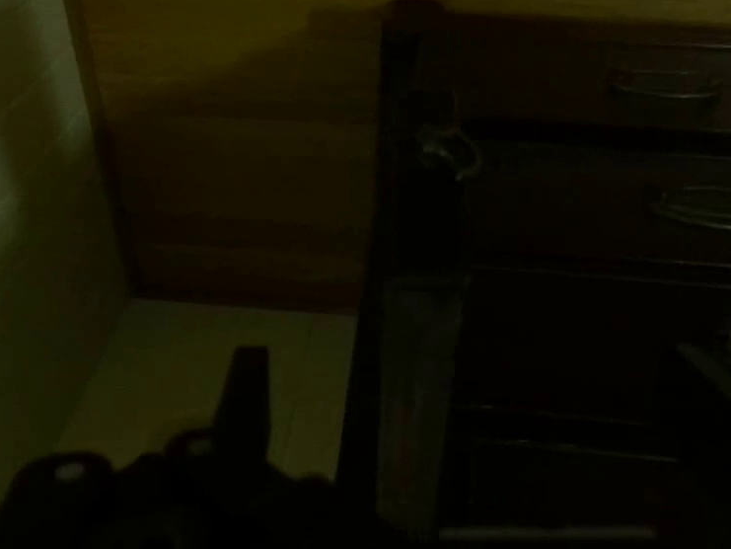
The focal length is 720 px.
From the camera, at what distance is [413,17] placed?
0.824 metres

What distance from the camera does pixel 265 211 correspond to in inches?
43.83

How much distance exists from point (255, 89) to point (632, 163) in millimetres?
570

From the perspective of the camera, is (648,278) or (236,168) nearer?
(648,278)

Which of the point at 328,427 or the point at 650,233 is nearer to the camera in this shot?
the point at 650,233

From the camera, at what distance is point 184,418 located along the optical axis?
106.5cm

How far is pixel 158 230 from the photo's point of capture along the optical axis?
1.155m

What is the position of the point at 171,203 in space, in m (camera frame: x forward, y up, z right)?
(1.122, 0.111, -0.306)

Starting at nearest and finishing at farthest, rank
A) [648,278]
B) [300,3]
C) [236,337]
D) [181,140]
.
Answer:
[648,278]
[300,3]
[181,140]
[236,337]

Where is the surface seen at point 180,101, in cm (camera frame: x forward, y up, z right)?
(100.7, 24.4, -26.2)

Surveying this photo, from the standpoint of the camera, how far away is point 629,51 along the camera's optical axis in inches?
28.77

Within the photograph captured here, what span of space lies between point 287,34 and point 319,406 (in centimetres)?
54.1

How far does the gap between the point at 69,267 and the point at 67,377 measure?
167 millimetres

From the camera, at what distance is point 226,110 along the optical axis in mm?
1009

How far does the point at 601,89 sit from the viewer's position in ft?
2.154

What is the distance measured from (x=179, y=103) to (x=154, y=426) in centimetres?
46.8

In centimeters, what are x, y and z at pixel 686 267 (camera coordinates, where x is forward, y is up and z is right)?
(47.2, 0.5, 20.3)

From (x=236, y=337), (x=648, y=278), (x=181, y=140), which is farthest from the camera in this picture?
(x=236, y=337)

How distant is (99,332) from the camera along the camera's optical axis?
114.5 cm

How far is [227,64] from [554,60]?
18.02 inches

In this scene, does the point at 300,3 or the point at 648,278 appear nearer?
the point at 648,278

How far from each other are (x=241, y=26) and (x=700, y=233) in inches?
25.56

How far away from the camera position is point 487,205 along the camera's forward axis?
51.6 centimetres
